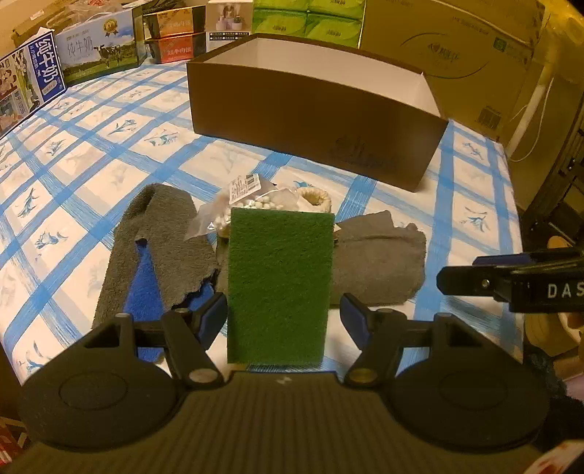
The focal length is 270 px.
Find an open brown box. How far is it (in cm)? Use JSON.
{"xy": [313, 113], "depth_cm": 30.8}
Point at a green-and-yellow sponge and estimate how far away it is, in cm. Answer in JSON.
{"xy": [279, 287], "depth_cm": 14.3}
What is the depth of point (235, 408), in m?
0.05
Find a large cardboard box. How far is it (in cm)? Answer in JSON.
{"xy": [456, 47], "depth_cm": 40.1}
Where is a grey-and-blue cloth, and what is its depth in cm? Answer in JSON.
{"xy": [157, 248], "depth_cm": 21.1}
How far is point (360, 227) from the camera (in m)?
0.27
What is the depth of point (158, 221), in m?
0.23
